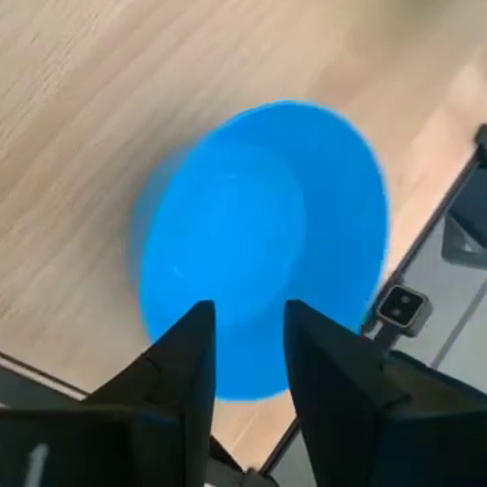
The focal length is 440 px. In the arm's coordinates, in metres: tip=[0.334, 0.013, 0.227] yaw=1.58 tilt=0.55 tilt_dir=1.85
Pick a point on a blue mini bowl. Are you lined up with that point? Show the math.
Blue mini bowl: pixel (265, 232)
Going straight down, the gripper lands at: (133, 257)
Gap right in the image: about 0.066 m
Gap up in the image: about 0.005 m
Image right, in the arm's axes = (cos(yaw), sin(yaw)) = (cos(1.58), sin(1.58)) = (-0.009, 1.000)
Image up, in the arm's axes = (-sin(yaw), cos(yaw)) = (-1.000, -0.009)
Move = gap right * image right + gap up * image up = 0.066 * (-0.009, 1.000) + 0.005 * (-1.000, -0.009) = (-0.006, 0.066) m
Target = tip + move = (0.334, 0.013) + (-0.006, 0.066) = (0.328, 0.079) m
Distance to move = sqrt((-0.006)^2 + 0.066^2) = 0.066 m
Lined up (within 0.02 m)? 0.066 >= 0.02, so no
